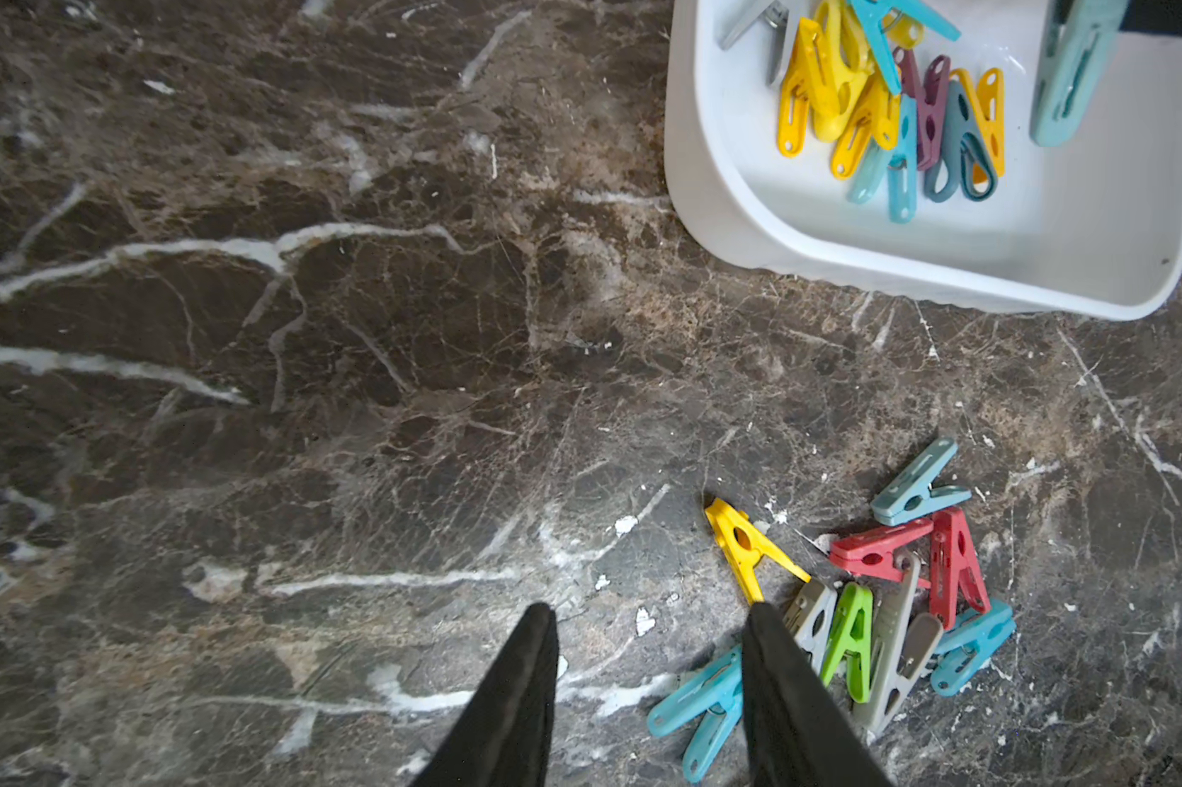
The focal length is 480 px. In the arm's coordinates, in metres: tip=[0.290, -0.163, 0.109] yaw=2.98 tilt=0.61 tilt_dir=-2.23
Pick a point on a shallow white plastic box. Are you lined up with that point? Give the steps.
Shallow white plastic box: pixel (683, 174)
Going straight down, the gripper lands at: (568, 512)
Offset right in the image ~ 0.035 m
Offset up in the image ~ 0.117 m
Image right, in the arm's axes = (cos(yaw), sin(yaw)) = (cos(2.98), sin(2.98)) = (-0.987, 0.161)
Image up, in the arm's axes = (-sin(yaw), cos(yaw)) = (-0.161, -0.987)
Move = offset right * image right + offset up * image up = 0.035 * (-0.987, 0.161) + 0.117 * (-0.161, -0.987) = (-0.053, -0.110) m
Goal = tip + move = (0.290, -0.163) + (-0.053, -0.110) = (0.237, -0.273) m
Distance to move = sqrt((-0.053)**2 + (-0.110)**2) = 0.122 m
Lined up (within 0.02 m)? 0.122 >= 0.02, so no
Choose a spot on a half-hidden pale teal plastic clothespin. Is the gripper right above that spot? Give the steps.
Half-hidden pale teal plastic clothespin: pixel (1078, 71)
Going straight down, the gripper lands at: (568, 512)
Offset right in the image ~ 0.162 m
Offset up in the image ~ 0.148 m
Image right, in the arm's axes = (cos(yaw), sin(yaw)) = (cos(2.98), sin(2.98)) = (-0.987, 0.161)
Image up, in the arm's axes = (-sin(yaw), cos(yaw)) = (-0.161, -0.987)
Move = offset right * image right + offset up * image up = 0.162 * (-0.987, 0.161) + 0.148 * (-0.161, -0.987) = (-0.184, -0.120) m
Goal = tip + move = (0.290, -0.163) + (-0.184, -0.120) = (0.106, -0.283) m
Distance to move = sqrt((-0.184)**2 + (-0.120)**2) = 0.220 m
Lined up (within 0.02 m)? 0.220 >= 0.02, so no
